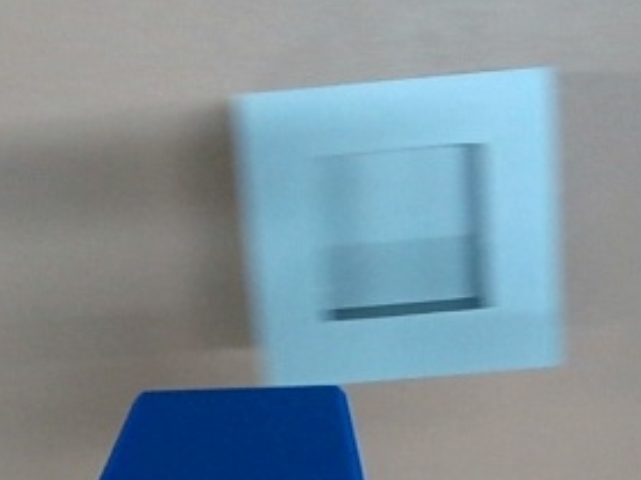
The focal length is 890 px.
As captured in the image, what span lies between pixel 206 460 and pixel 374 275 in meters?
0.123

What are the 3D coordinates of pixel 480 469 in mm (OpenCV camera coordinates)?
(64, 93, 356)

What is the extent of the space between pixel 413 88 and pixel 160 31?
11.4 centimetres

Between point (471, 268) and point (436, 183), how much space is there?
0.093 ft

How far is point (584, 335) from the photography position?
1.142 feet

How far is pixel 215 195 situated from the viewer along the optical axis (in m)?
0.335

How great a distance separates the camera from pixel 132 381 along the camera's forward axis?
0.347 m

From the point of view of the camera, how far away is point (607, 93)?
332 millimetres

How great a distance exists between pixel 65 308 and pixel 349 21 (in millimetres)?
152

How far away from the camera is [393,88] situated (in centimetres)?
25.6

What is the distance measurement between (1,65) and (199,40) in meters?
0.074

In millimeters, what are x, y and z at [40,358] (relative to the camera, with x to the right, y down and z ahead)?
(-110, 47, 344)

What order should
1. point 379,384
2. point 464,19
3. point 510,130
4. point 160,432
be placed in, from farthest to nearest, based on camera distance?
point 379,384 → point 464,19 → point 510,130 → point 160,432

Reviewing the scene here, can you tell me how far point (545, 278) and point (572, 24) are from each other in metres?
0.111

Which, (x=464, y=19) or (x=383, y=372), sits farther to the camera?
(x=464, y=19)

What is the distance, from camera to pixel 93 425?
13.77 inches

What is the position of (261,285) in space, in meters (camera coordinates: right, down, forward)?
(-0.018, 0.014, 0.266)

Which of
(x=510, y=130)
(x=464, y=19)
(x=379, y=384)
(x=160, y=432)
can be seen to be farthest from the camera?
(x=379, y=384)

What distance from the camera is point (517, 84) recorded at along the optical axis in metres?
0.256

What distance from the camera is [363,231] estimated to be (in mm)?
271

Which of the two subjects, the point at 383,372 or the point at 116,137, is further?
the point at 116,137

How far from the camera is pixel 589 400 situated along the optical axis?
1.158 ft

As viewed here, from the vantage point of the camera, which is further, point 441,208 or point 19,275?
point 19,275
